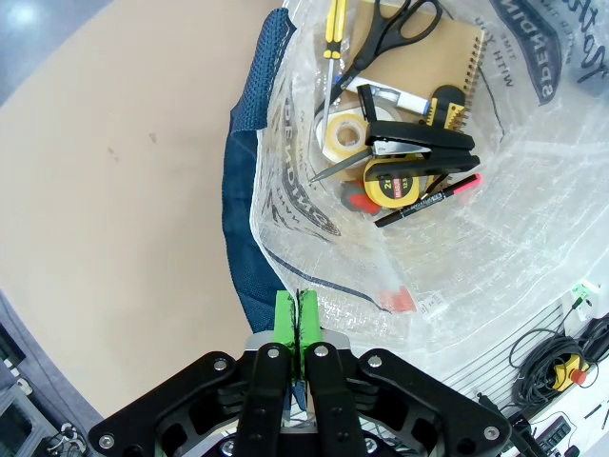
distance from camera to the yellow tape measure @ (x=392, y=182) (millimeters) = 344
the spot at (x=389, y=35) distance from viewpoint (millimeters) = 312
direct distance the spot at (x=540, y=319)–the spot at (x=54, y=97) (millimeters) = 1012
the spot at (x=185, y=210) depth value (millimeters) = 395
sensor-to-spot at (x=298, y=314) distance (millimeters) = 135
